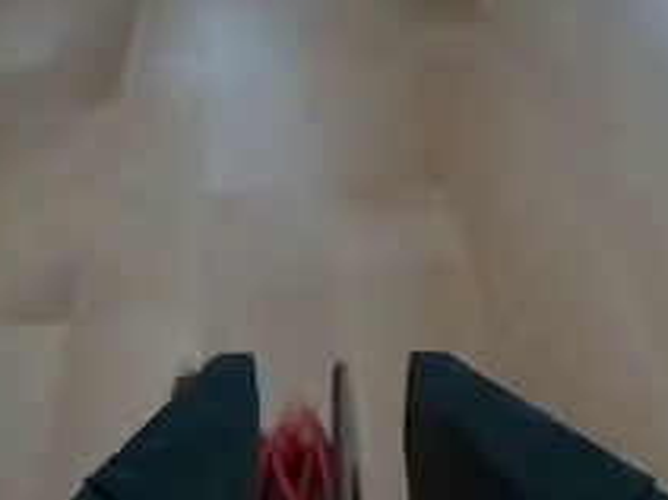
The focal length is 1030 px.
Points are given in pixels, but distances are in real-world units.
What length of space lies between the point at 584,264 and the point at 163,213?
149mm

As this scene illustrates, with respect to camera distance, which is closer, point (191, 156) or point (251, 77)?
point (191, 156)

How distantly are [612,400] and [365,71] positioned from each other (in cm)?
22.0

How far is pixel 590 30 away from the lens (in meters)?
0.463

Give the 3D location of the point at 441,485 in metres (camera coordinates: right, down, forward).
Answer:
(0.009, 0.021, 0.092)

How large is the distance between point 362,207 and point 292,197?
0.090 feet

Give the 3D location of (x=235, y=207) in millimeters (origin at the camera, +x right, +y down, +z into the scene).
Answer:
(-36, -16, 373)

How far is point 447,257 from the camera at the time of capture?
33.7cm

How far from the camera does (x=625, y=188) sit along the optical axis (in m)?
0.360

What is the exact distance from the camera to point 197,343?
31.3 cm

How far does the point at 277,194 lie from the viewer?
0.379m

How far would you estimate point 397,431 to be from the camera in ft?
0.908

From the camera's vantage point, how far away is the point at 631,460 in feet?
0.861

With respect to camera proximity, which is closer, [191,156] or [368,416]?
[368,416]

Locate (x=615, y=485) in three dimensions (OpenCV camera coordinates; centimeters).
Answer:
(2.0, 1.7, 7.7)

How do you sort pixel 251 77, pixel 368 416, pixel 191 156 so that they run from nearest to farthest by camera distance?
pixel 368 416 < pixel 191 156 < pixel 251 77

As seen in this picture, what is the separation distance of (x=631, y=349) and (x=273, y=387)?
10.0cm

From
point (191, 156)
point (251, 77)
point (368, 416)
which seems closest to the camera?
point (368, 416)

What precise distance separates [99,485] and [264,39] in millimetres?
437

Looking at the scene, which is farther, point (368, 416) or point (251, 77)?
point (251, 77)

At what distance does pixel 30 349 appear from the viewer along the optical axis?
31.7 cm

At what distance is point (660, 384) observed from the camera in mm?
283

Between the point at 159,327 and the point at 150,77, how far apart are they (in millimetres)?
187
